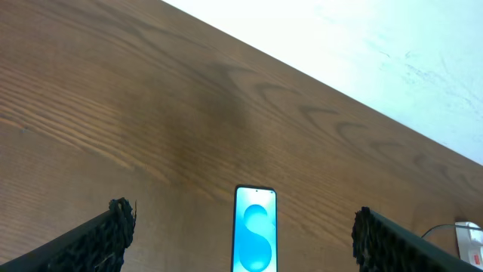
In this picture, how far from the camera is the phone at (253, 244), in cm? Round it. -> 39 centimetres
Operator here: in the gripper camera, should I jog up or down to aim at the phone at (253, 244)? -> down
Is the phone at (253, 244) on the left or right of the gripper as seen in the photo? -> right
